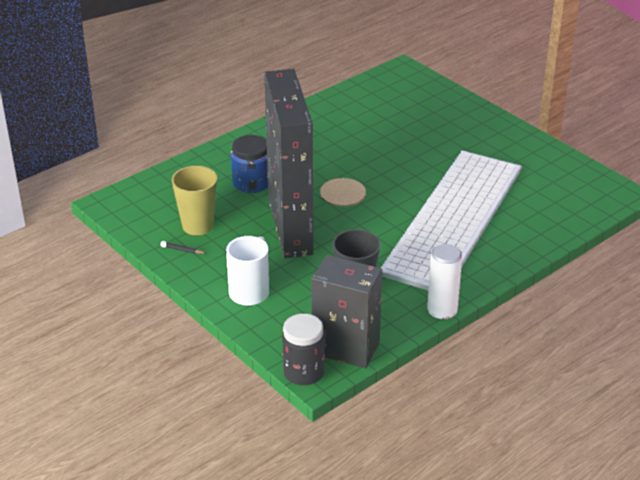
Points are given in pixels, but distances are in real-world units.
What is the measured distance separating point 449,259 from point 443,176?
45.4cm

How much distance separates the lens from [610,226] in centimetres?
239.9

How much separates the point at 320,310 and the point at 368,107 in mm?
806

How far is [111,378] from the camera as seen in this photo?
10.629 ft

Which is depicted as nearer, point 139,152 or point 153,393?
point 153,393

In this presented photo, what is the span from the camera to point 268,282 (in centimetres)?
222.7

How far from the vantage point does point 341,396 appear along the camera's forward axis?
2.053 meters

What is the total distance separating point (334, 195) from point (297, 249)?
0.667 feet

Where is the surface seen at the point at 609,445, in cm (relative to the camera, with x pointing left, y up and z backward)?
(-71.3, -50.6, -305.5)

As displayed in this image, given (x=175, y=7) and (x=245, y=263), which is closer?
(x=245, y=263)

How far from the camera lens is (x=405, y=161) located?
2572mm

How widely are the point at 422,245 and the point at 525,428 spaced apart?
952 mm

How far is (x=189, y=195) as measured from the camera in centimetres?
230.6

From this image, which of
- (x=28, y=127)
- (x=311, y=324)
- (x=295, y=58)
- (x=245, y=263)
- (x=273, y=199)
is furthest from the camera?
(x=295, y=58)

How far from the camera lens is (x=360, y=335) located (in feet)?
6.720

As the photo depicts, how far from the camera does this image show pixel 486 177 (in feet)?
8.195

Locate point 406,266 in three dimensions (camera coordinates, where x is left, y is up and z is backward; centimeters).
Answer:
(-15.9, -4.9, -227.7)
